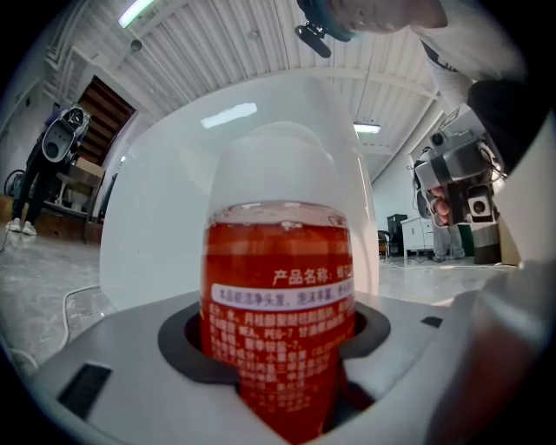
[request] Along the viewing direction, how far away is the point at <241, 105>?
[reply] 0.19 meters or so.
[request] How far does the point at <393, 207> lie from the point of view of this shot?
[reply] About 3.28 meters.
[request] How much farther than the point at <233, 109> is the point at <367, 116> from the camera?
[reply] About 1.90 meters.
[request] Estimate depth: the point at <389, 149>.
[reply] About 2.81 meters.
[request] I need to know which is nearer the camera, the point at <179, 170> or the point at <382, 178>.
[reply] It's the point at <179, 170>.
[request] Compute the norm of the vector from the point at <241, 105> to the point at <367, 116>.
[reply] Roughly 3.54 meters.
